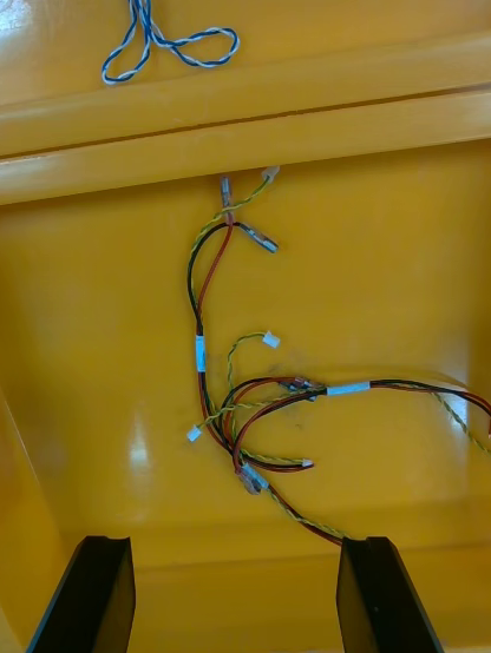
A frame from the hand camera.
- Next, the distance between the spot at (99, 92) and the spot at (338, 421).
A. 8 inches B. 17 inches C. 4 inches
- A
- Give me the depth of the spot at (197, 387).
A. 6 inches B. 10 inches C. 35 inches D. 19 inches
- B
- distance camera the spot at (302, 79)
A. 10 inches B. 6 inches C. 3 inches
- B
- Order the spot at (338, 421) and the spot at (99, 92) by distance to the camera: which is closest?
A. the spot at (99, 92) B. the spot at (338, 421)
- A
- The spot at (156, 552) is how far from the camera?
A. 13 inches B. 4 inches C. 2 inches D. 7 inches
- A
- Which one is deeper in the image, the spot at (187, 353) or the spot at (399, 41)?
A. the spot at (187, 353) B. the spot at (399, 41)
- A
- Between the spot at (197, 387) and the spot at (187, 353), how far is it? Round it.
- 1 inch
